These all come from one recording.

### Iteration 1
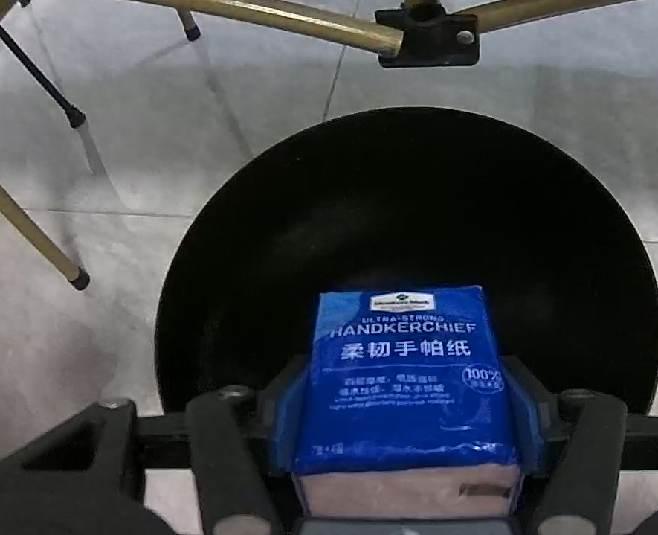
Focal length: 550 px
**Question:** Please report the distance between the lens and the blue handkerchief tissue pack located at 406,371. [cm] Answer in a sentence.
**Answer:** The camera sees the blue handkerchief tissue pack located at 406,371 at a depth of 11.8cm.

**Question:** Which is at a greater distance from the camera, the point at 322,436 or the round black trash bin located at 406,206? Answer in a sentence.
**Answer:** Between the point at 322,436 and the round black trash bin located at 406,206, the greater distance from the camera belongs to the round black trash bin located at 406,206.

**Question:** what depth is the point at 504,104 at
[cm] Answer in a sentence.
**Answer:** In this image, the depth of the point at 504,104 is roughly 61.0cm.


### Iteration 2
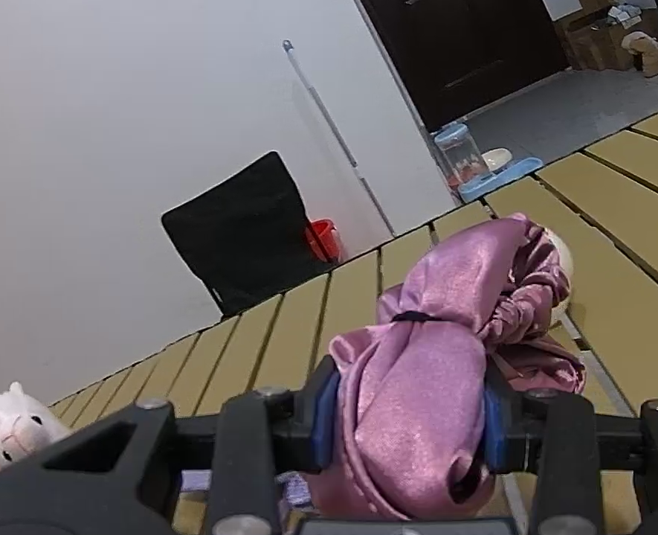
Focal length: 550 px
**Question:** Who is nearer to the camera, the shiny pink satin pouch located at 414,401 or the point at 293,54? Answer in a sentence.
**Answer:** Between the shiny pink satin pouch located at 414,401 and the point at 293,54, the one that comes first in depth is the shiny pink satin pouch located at 414,401.

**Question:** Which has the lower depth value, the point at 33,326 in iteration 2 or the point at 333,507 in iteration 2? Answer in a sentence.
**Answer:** In the depth comparison of the point at 33,326 in iteration 2 and the point at 333,507 in iteration 2, the closer one is the point at 333,507 in iteration 2.

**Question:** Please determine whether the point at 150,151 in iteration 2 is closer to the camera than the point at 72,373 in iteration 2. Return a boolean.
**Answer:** True

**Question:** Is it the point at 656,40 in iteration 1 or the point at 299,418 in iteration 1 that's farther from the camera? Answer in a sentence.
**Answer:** Comparing how far the point at 656,40 in iteration 1 and the point at 299,418 in iteration 1 are from the camera, the farther is the point at 656,40 in iteration 1.

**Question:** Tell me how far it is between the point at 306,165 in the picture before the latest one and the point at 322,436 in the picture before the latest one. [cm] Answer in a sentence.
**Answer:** The segment joining the point at 306,165 in the picture before the latest one and the point at 322,436 in the picture before the latest one has a length of 20.2cm.

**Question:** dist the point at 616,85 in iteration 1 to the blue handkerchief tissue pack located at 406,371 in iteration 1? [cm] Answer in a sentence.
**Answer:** Measured point to point, the point at 616,85 in iteration 1 and the blue handkerchief tissue pack located at 406,371 in iteration 1 are 63.5cm apart.

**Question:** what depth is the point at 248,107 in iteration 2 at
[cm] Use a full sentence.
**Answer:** The camera's distance to the point at 248,107 in iteration 2 comes out to 172.6cm.

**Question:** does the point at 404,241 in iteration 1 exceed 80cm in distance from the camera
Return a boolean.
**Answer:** False

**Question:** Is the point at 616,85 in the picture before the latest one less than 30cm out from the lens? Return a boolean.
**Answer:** False

